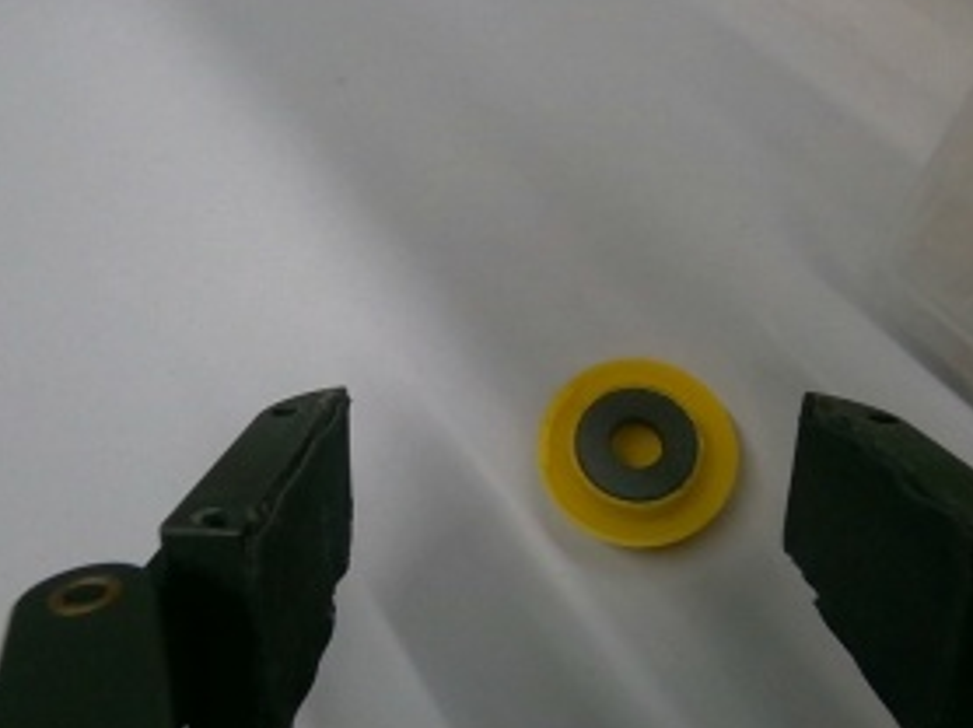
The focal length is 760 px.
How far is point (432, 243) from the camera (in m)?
0.14
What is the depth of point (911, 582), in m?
0.07
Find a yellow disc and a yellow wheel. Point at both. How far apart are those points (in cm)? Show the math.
Yellow disc: pixel (659, 523), depth ≈ 11.0 cm
Yellow wheel: pixel (638, 446), depth ≈ 11.6 cm
Offset in the image plane ≈ 1.1 cm
Depth offset = 11.6 − 11.0 = 0.6 cm
Straight-line distance = √(offset in the image plane² + depth offset²) = √(1.1² + 0.6²) = 1.3 cm
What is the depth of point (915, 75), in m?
0.14
